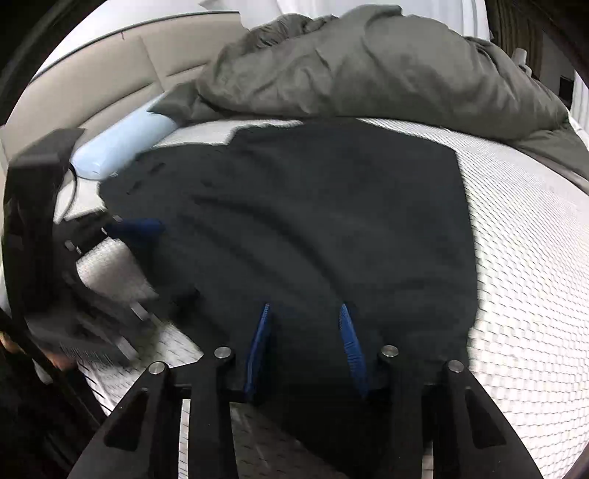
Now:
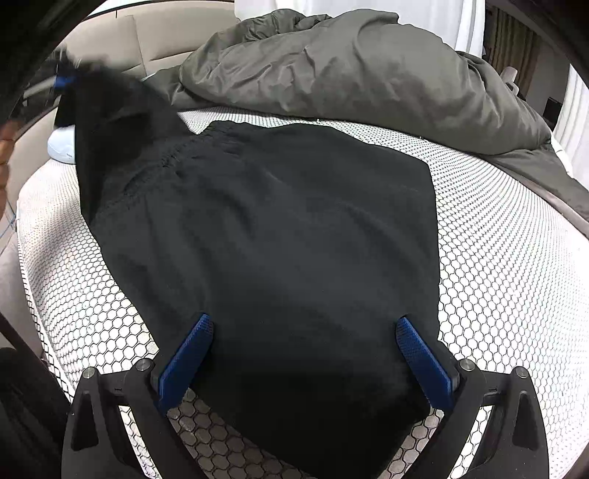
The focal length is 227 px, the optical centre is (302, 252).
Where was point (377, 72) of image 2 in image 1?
[391, 66]
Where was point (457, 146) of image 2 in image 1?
[479, 133]
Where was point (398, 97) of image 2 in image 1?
[415, 89]
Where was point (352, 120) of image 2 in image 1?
[371, 116]
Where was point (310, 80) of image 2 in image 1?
[327, 80]
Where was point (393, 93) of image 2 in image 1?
[409, 85]
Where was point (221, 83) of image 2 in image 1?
[239, 91]
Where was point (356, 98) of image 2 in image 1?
[374, 94]
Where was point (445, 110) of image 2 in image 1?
[462, 97]
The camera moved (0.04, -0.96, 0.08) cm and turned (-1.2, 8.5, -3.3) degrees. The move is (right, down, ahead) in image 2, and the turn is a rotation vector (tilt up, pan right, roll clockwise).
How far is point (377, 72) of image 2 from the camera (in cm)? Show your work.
Same point in image 1: (391, 66)
Lens distortion: too large to triangulate
Depth ~ 31.4 cm
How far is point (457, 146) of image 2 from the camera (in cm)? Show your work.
Same point in image 1: (479, 133)
Lens distortion: too large to triangulate
Depth ~ 35.7 cm
